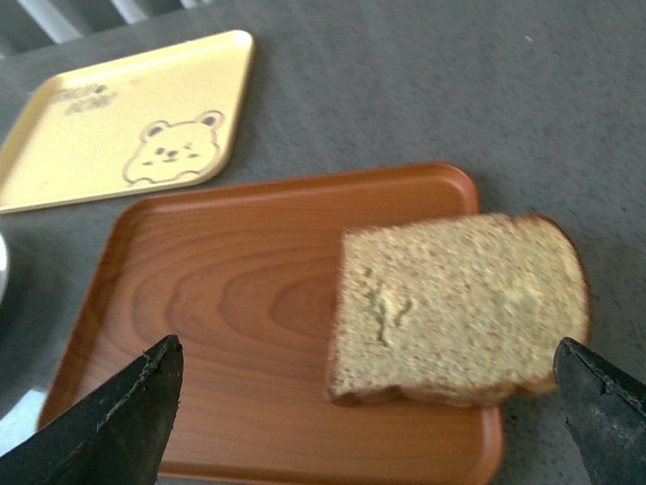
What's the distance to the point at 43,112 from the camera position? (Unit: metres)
Approx. 0.574 metres

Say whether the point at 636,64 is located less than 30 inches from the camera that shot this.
Yes

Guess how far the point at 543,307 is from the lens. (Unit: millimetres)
Approx. 228 millimetres

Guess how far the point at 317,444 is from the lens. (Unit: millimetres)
Approx. 258 millimetres

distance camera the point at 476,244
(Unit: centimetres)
Approx. 26.3 centimetres

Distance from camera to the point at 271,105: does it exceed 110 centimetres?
No

